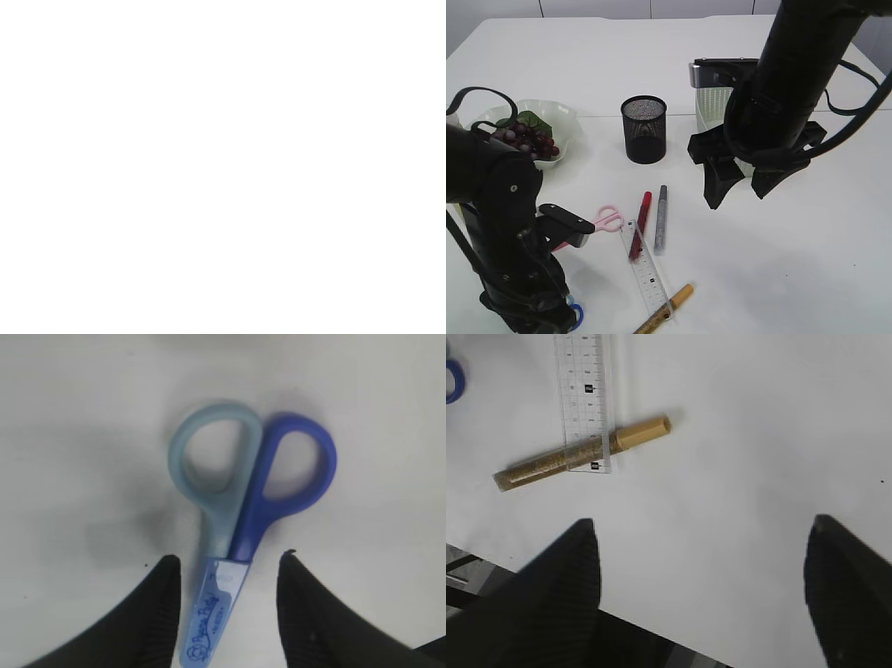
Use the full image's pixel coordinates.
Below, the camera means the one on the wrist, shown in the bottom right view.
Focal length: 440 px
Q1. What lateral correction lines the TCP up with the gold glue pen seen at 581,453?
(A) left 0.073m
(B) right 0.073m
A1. A

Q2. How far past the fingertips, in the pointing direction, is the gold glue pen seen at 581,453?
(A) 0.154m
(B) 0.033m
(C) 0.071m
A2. A

